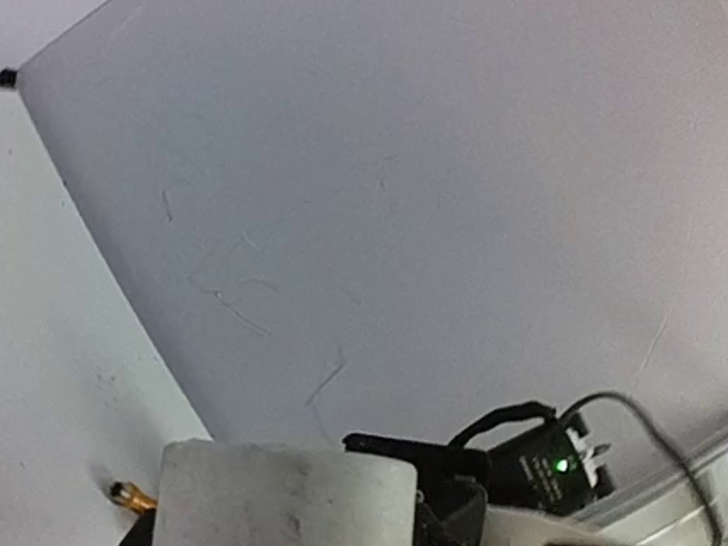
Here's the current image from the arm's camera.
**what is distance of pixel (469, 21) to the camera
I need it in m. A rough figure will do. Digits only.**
0.71

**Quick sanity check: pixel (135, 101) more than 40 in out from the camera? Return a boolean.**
False

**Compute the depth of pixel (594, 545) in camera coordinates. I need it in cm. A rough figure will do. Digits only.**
20

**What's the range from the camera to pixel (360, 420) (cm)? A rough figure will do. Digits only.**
83

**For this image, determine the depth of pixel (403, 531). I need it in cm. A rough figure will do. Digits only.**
8

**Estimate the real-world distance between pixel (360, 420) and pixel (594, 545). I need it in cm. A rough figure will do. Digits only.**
64

